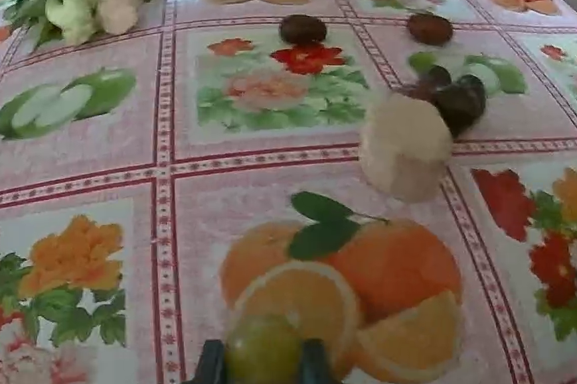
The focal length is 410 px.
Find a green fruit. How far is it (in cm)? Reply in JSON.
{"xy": [261, 345], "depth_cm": 11.0}
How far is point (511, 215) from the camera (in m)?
0.158
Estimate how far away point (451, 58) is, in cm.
21.9
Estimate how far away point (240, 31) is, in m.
0.224
